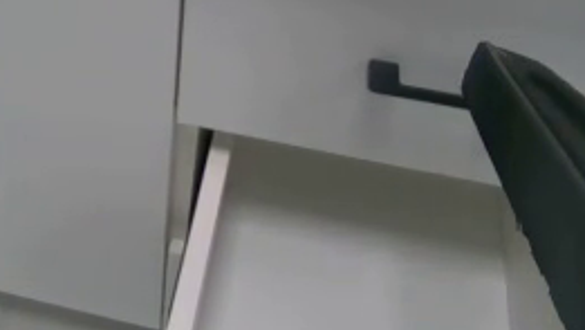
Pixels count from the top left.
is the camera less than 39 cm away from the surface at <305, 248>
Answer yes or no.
No.
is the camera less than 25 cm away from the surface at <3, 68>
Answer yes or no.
No.
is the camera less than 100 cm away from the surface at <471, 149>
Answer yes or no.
Yes.
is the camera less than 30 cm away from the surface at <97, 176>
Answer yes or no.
No.
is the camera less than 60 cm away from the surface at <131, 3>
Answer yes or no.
Yes.
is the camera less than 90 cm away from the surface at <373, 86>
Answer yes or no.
Yes.
